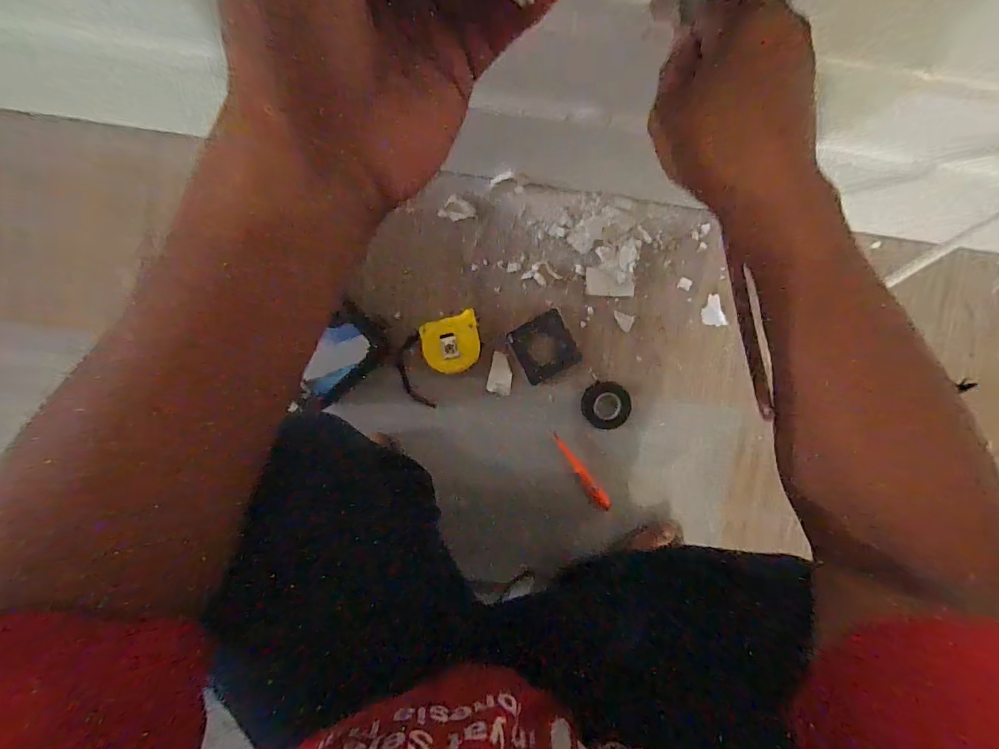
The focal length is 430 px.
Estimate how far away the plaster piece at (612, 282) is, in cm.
60.8
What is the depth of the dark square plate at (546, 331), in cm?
61.9
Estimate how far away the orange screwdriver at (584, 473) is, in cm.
62.6
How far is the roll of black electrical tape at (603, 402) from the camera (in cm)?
62.1
